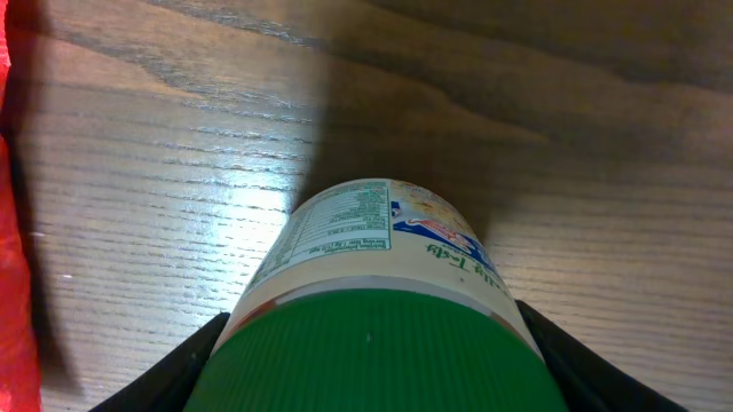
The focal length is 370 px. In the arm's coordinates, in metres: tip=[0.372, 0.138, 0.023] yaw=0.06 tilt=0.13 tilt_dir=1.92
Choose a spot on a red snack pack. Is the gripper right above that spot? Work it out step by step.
Red snack pack: at (18, 358)
Where the gripper would land: (366, 277)
Error right in the picture ≈ -0.121 m
Error up in the picture ≈ -0.030 m
Picture right, in the arm's axes = (cos(yaw), sin(yaw)) = (cos(0.06), sin(0.06)) = (0.998, 0.060)
Picture up, in the arm's axes = (-sin(yaw), cos(yaw)) = (-0.060, 0.998)
Move = error right * picture right + error up * picture up = -0.121 * (0.998, 0.060) + (-0.030) * (-0.060, 0.998) = (-0.119, -0.037) m
New position = tip + move = (0.372, 0.138) + (-0.119, -0.037) = (0.253, 0.101) m
Distance to move = sqrt((-0.119)^2 + (-0.037)^2) = 0.125 m
Lined up (within 0.02 m)? 0.125 >= 0.02, so no
